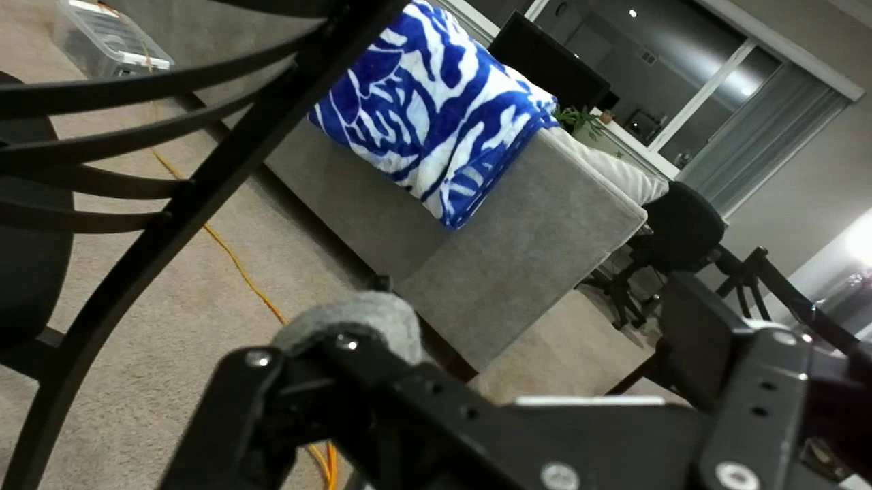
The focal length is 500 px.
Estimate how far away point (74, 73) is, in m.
1.605
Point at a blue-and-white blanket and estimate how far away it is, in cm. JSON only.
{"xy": [434, 111], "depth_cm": 123.6}
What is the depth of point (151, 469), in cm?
87.1
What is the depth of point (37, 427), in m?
0.520
